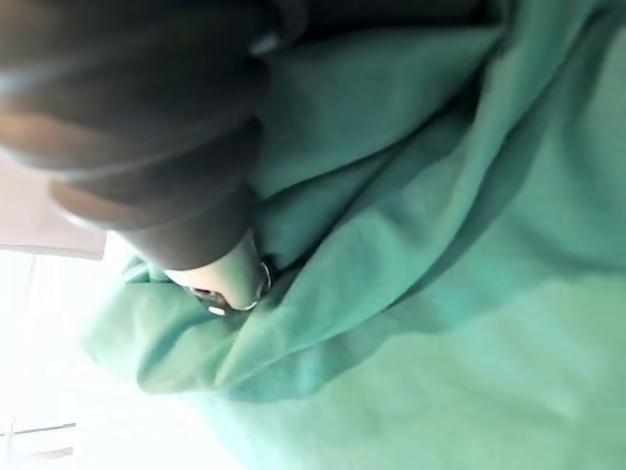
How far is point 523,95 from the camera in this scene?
0.086 m

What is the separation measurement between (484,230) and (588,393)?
0.070m

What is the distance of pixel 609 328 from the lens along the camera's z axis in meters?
0.086

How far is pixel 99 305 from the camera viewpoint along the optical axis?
124mm

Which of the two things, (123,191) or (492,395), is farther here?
(492,395)

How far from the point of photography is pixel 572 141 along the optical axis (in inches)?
3.27

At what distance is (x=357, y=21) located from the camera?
7.5cm

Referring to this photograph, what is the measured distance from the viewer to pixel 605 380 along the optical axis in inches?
3.96

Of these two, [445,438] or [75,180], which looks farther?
[445,438]

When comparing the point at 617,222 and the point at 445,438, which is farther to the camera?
the point at 445,438

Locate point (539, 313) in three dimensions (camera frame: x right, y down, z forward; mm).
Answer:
(71, 20, 89)

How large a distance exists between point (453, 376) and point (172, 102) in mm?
114

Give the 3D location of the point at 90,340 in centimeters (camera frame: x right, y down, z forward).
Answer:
(-8.9, 3.9, 12.3)

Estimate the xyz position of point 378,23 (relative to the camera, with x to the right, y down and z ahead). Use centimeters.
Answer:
(1.9, -5.8, 7.6)

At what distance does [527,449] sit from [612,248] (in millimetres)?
68

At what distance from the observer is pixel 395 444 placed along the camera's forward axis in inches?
4.80

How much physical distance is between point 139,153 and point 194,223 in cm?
2.5

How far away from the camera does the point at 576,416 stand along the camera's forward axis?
0.318 ft

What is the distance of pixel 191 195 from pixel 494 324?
100mm

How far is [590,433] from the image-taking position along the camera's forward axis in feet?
0.332

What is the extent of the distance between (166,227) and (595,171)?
0.390 feet
